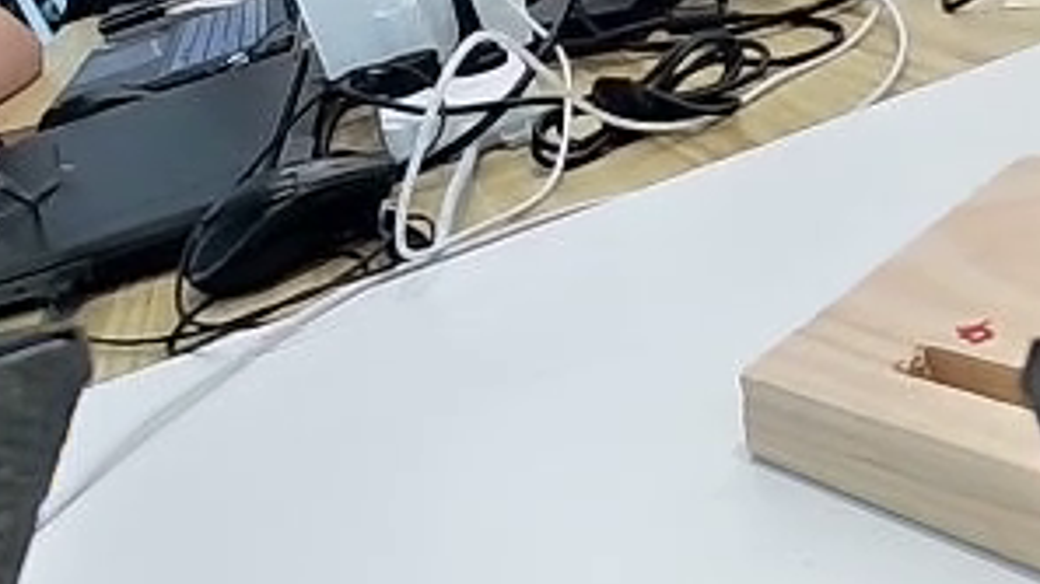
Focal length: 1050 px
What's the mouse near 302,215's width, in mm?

48 mm

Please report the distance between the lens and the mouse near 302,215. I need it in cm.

49 cm

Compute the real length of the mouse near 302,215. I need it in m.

0.11 m

